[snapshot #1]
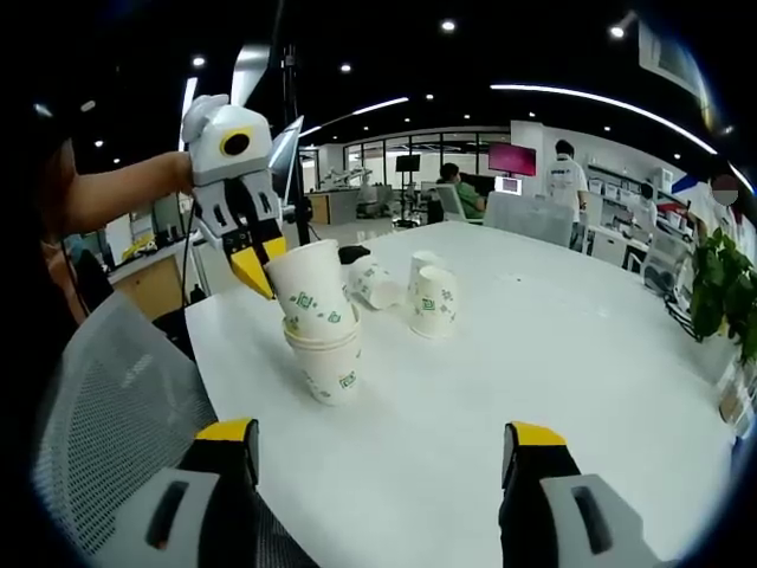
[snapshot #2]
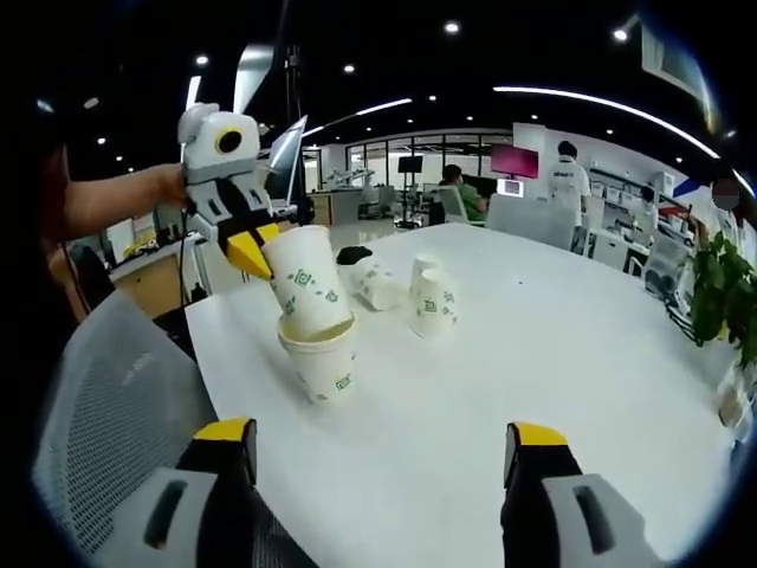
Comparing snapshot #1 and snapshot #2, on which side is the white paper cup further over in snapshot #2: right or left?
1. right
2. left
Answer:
2
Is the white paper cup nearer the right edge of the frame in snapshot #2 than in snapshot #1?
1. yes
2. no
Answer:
2
